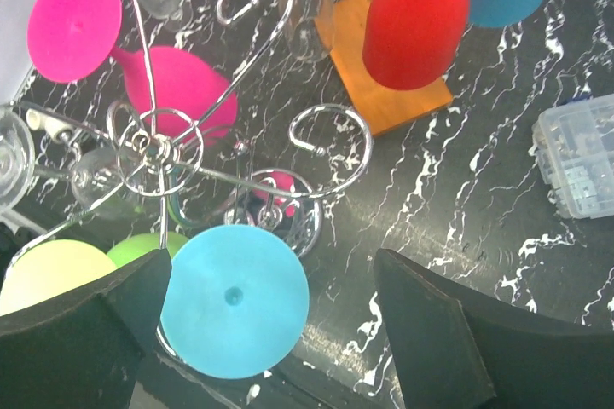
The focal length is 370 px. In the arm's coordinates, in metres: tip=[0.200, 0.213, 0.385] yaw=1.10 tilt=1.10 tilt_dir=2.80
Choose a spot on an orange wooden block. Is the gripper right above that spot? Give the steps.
Orange wooden block: pixel (387, 106)
Where the gripper would land: (291, 261)
Offset right in the picture ≈ 0.081 m
Offset up in the picture ≈ 0.225 m
Picture right, in the arm's axes = (cos(yaw), sin(yaw)) = (cos(1.10), sin(1.10)) = (0.454, 0.891)
Picture up, in the arm's axes = (-sin(yaw), cos(yaw)) = (-0.891, 0.454)
Move = offset right × picture right + offset up × picture up = 0.081 × (0.454, 0.891) + 0.225 × (-0.891, 0.454) = (-0.164, 0.174) m
Target = tip + move = (0.200, 0.213) + (-0.164, 0.174) = (0.036, 0.387) m
Distance to move = √((-0.164)² + 0.174²) = 0.239 m
Lined up (within 0.02 m)? 0.239 ≥ 0.02, so no
